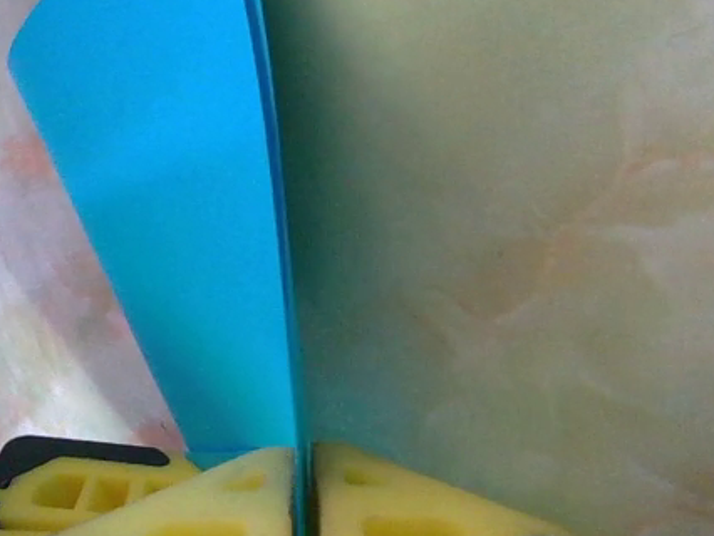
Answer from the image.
the spot at pixel 186,188 depth (from camera): 119 millimetres.
deeper of the spot at pixel 362,248 and the spot at pixel 669,307: The spot at pixel 362,248.
the spot at pixel 560,406 depth: 79 millimetres.
Distance (the spot at pixel 669,307, the spot at pixel 186,188): 83 millimetres.
the spot at pixel 708,525 depth: 72 millimetres.
est. distance the spot at pixel 560,406 to the spot at pixel 362,248: 32 millimetres.
